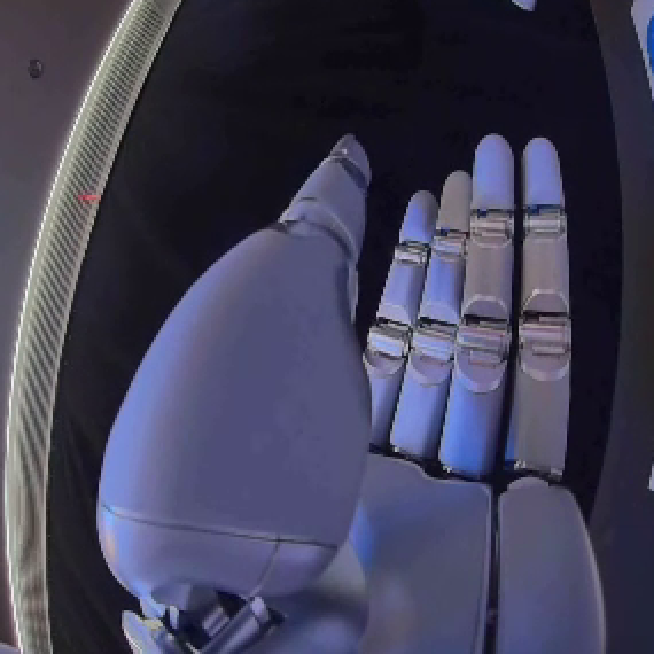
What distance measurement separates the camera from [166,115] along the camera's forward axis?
2.962 feet

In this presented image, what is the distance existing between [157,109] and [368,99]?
0.831 metres

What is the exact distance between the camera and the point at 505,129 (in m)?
0.498

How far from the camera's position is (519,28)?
1.620ft

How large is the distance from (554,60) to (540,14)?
0.130 m

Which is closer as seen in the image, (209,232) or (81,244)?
(209,232)

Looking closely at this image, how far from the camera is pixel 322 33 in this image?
27.14 inches

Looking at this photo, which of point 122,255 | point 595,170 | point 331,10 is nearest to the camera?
point 595,170

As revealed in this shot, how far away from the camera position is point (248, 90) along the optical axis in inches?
29.86

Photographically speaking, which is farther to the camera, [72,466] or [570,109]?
[72,466]

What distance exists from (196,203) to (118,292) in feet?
1.168

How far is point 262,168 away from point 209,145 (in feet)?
0.724

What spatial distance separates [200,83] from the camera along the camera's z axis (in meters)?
0.856

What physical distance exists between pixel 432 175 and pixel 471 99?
168mm

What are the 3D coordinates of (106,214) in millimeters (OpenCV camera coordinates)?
(-817, -306, 951)

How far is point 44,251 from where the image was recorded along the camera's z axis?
2.916 feet

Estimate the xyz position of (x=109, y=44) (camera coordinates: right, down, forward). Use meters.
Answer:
(-0.938, -0.916, 0.894)

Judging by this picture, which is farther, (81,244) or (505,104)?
(81,244)

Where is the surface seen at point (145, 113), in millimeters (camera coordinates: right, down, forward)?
(-712, -640, 969)

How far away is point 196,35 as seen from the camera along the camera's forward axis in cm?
92.8

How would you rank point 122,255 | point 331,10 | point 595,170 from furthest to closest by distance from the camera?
1. point 122,255
2. point 331,10
3. point 595,170

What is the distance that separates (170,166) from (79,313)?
0.560 meters

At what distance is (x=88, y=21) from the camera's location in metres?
0.799
